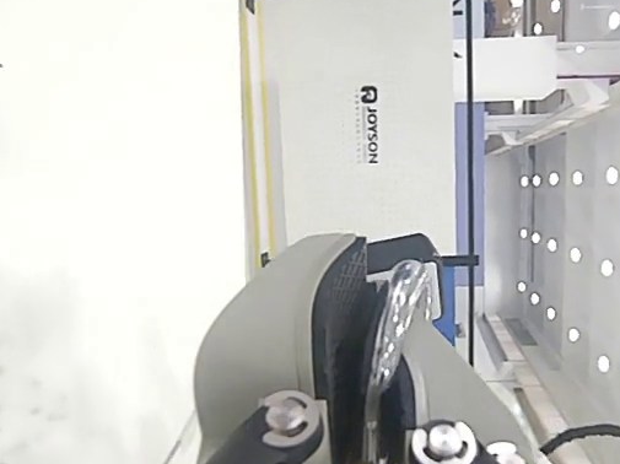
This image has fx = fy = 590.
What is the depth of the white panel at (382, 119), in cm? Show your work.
Real size: about 89.3 cm
Edge pixels: (268, 123), (453, 117)
Size in pixels = sqrt((453 - 268)^2 + (123 - 117)^2) = 185 px
Distance = focal length * real size / size in pixels = 590 * 89.3 / 185 = 284.8 cm
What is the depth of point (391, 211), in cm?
288.0
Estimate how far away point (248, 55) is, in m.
2.78
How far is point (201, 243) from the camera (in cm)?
53.6
